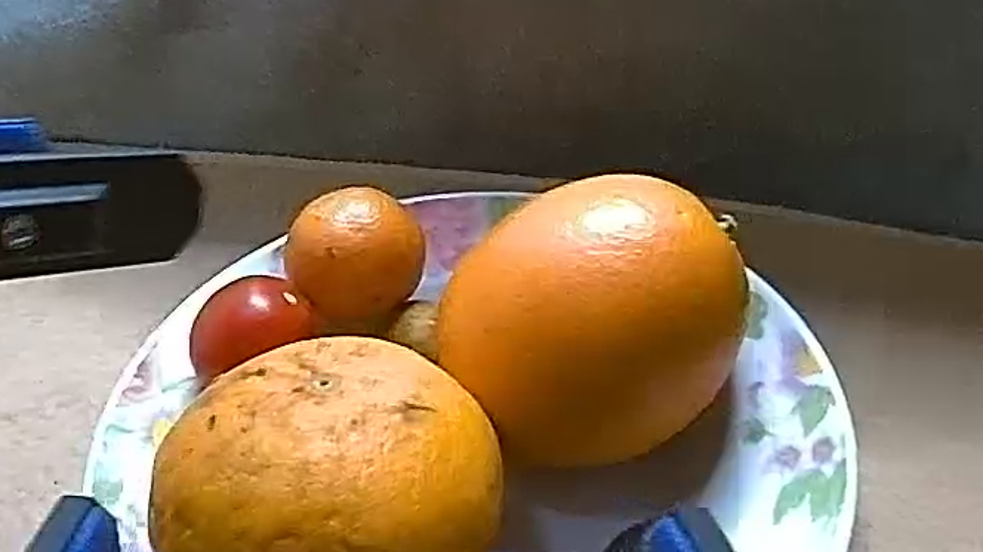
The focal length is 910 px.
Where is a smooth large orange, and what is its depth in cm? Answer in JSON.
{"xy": [598, 318], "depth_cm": 18.4}
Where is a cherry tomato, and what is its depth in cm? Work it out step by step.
Position in the image: (250, 326)
Opposite edges: (189, 345), (297, 297)
Apparent size = √((297 - 189)² + (345 - 297)²) = 118 px
Actual size ≈ 3.1 cm
Distance = focal length × actual size / apparent size = 910 × 3.1 / 118 = 23.9 cm
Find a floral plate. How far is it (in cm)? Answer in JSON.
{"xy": [798, 518], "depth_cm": 17.6}
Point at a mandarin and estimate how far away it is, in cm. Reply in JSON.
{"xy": [354, 252], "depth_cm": 23.0}
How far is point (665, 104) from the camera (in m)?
0.255
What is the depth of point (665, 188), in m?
0.197
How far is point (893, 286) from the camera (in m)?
0.239
